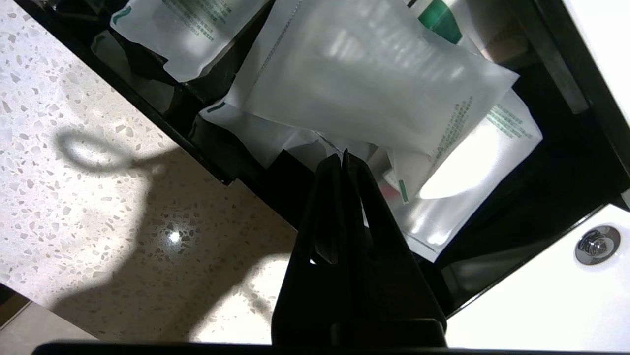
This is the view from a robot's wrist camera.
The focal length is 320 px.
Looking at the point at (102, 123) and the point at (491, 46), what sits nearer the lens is the point at (491, 46).
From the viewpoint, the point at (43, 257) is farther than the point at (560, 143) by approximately 3.8 cm.
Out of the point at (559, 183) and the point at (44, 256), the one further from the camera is the point at (44, 256).
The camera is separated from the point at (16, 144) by 16.3 cm.
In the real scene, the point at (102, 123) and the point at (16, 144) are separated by 4.5 cm, point to point.
